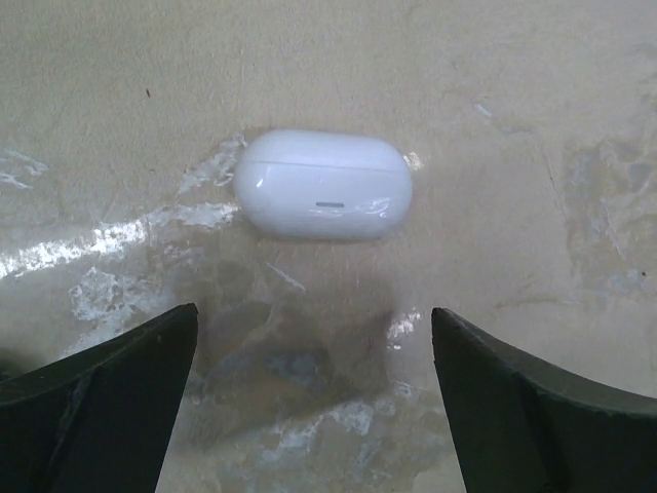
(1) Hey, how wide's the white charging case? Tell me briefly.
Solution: Approximately 3.8 cm.
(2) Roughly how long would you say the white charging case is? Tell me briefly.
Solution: About 6.5 cm.
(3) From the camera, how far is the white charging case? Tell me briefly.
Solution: 14.0 cm or so.
